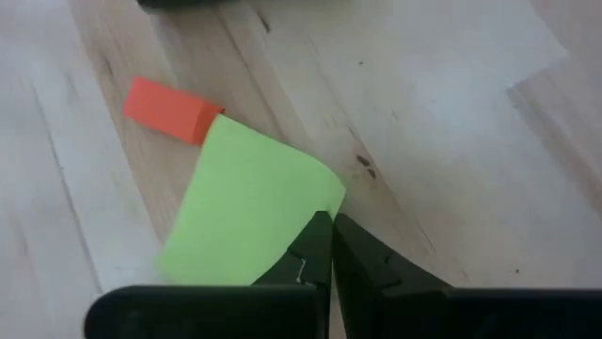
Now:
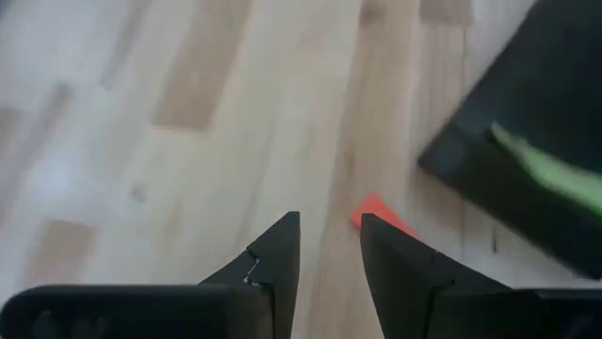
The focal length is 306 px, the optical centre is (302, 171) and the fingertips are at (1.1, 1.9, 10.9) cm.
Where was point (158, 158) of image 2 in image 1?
out of view
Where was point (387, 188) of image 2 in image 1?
[147, 57]
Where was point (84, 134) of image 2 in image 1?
out of view
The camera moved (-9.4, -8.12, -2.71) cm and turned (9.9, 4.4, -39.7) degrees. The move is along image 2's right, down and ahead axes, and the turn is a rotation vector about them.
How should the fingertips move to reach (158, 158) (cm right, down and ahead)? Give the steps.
In image 1: out of view, so can't triangulate
Estimated depth ~ 20.5 cm
Right of the camera = (x - centre x) * depth / focal length = (158 - 302) * 20.5 / 306 = -9.6 cm
Down from the camera = (y - centre y) * depth / focal length = (158 - 171) * 20.5 / 306 = -0.9 cm
From the fingertips = (right, down, depth) - fingertips = (-9.6, -0.9, 20.5) - (1.1, 1.9, 10.9) = (-10.7, -2.8, 9.6) cm
Between the fingers? no
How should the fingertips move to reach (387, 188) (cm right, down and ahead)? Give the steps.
In image 1: (147, 57)
Lens distortion: small
With the camera's turn undone = (147, 57) rotated by (-9.9, -4.4, 39.7) degrees = (219, 32)
Shift in x = 219 - 387 = -168 px
Pixels from centre = 219 - 302 = -83 px
Depth = (focal length * move right - pixels from centre * move ahead) / shift = (306 * (-9.4) - (-83) * (-2.71)) / (-168) = (-2876.4 - 224.93) / (-168) = -3101.33 / (-168) = 18.5 cm
Right of the camera = (x - centre x) * depth / focal length = (387 - 302) * 18.5 / 306 = 5.1 cm
Down from the camera = (y - centre y) * depth / focal length = (188 - 171) * 18.5 / 306 = 1.0 cm
From the fingertips = (right, down, depth) - fingertips = (5.1, 1.0, 18.5) - (1.1, 1.9, 10.9) = (4.0, -0.9, 7.6) cm
Between the fingers? no
